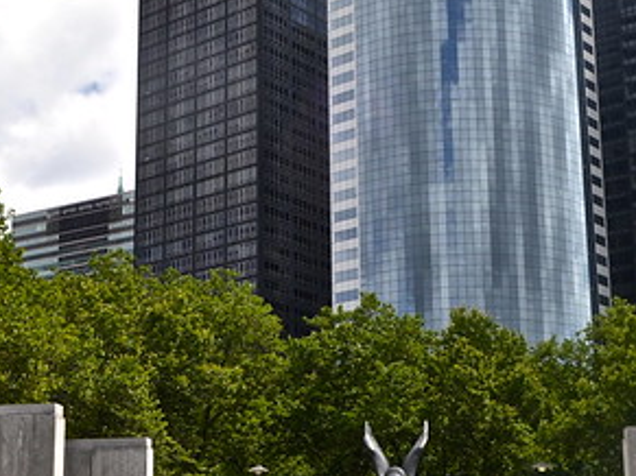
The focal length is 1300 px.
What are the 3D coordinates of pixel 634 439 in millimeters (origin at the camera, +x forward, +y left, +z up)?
(31760, -7785, -4968)

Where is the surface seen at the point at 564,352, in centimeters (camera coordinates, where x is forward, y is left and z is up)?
(6687, -1275, -593)

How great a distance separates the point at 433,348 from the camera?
62468 mm

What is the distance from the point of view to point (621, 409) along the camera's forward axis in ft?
168

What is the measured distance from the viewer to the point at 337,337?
188 feet

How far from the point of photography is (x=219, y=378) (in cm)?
5442

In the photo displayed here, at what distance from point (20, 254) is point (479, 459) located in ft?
79.5

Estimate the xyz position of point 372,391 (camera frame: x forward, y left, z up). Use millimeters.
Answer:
(54095, -2277, -6409)

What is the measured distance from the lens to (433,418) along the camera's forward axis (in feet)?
178

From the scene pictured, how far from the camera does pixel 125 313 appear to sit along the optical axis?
175 ft

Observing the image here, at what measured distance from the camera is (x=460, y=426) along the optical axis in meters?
54.2

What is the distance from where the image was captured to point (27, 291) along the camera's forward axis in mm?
41426

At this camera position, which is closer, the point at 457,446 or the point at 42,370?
the point at 42,370

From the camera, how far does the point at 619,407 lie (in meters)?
51.4

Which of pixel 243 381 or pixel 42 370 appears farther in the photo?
pixel 243 381

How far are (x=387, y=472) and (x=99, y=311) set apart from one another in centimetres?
1583

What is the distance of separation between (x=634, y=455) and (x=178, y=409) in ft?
86.0

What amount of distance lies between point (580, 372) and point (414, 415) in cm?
1442

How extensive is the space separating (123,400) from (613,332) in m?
26.7

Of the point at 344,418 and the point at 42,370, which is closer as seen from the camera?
the point at 42,370

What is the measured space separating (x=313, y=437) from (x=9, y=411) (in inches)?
1108
